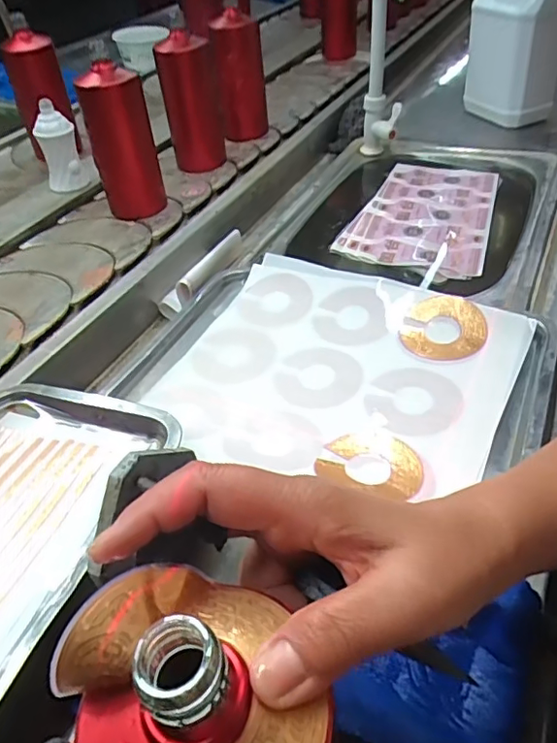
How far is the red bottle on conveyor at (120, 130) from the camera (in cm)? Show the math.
Endpoints: (102, 59), (142, 219)
Real span ≈ 22.3 cm
Apparent span = √((142 − 102)² + (219 − 59)²) = 165 px
Focal length ≈ 560 px
Distance = focal length × real span ÷ apparent span = 560 × 22.3 ÷ 165 = 75.7 cm
